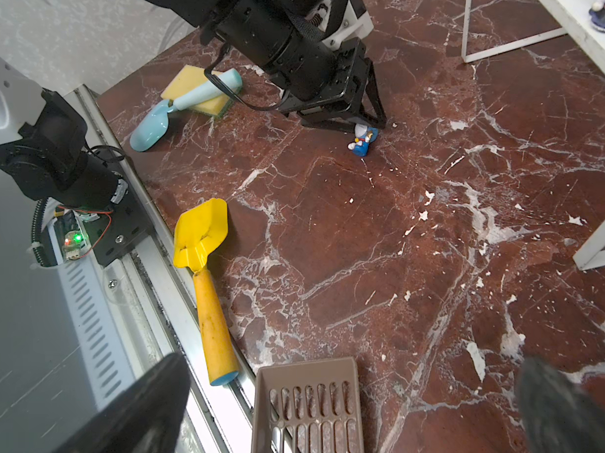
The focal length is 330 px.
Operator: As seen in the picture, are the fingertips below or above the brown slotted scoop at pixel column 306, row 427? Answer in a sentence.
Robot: The fingertips appear above the brown slotted scoop at pixel column 306, row 427 in the picture.
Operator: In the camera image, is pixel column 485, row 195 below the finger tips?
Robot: Nope.
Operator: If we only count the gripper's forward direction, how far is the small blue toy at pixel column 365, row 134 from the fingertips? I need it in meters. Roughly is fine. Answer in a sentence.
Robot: In the pointing direction, the distance still to close between the jaws and the small blue toy at pixel column 365, row 134 is 0.32 m.
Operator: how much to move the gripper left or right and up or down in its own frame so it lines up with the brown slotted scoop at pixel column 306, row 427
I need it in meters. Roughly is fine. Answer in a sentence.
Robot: The sideways and vertical offset from the gripper's axis to the brown slotted scoop at pixel column 306, row 427 is 0.03 m left and 0.21 m down.
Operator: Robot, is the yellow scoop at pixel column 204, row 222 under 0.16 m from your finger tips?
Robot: nope
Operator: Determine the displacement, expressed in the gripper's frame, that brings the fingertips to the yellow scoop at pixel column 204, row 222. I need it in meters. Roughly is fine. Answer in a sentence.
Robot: Using the gripper's own axes, the move from the fingertips to the yellow scoop at pixel column 204, row 222 is 0.16 m left, 0.13 m down and 0.26 m forward.
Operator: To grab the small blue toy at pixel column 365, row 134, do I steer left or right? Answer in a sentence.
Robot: With the gripper as reference, the small blue toy at pixel column 365, row 134 sits to the right.
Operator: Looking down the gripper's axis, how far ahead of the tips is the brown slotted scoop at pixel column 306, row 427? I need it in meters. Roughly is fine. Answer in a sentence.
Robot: Along the tool axis, the brown slotted scoop at pixel column 306, row 427 sits beyond the tool tip by 0.10 m.
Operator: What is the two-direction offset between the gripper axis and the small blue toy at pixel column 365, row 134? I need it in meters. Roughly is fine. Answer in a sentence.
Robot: The sideways and vertical offset from the gripper's axis to the small blue toy at pixel column 365, row 134 is 0.03 m right and 0.05 m down.
